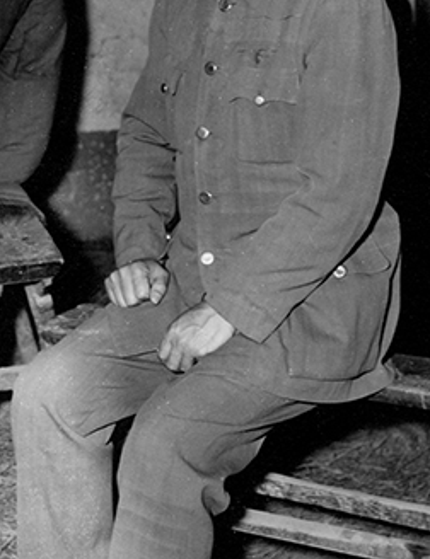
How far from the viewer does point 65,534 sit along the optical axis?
249 cm

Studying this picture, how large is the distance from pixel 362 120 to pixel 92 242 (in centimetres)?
331

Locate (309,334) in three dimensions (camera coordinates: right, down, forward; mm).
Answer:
(172, 100, 2372)

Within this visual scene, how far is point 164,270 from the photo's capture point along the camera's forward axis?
2.60 m

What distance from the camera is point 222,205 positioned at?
2.49 m

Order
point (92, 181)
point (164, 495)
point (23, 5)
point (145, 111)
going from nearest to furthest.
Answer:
point (164, 495) < point (145, 111) < point (23, 5) < point (92, 181)

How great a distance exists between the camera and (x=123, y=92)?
560 centimetres

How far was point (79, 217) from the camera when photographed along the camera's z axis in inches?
222

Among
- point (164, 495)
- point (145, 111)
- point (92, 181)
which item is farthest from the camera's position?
point (92, 181)

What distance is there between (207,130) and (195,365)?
0.45 metres

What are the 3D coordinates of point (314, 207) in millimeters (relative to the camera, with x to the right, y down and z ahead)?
(178, -129, 2310)

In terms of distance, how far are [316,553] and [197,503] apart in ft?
3.15

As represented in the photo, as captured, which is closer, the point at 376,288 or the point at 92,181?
the point at 376,288

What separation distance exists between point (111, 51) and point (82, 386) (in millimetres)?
3300

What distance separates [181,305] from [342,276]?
348mm

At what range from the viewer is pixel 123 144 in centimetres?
273

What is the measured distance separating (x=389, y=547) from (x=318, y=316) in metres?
0.51

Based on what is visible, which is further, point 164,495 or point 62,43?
point 62,43

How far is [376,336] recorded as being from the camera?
8.04ft

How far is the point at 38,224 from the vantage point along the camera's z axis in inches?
137

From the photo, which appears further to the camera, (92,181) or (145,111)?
(92,181)

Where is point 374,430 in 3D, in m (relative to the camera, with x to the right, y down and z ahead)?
(0.46, 0.43, 3.80)

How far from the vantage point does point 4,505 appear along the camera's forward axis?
3.35 meters
